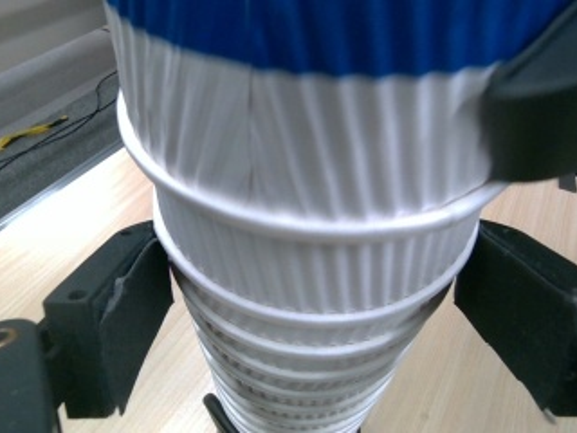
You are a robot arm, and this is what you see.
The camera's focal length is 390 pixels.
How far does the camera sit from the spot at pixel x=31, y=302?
roughly 35.8 cm
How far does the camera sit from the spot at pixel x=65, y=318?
roughly 6.2 cm
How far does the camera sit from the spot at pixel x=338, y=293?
roughly 6.4 cm
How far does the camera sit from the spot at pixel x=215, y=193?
roughly 5.5 cm
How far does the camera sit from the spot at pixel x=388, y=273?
roughly 6.2 cm
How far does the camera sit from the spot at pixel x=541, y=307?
roughly 7.0 cm
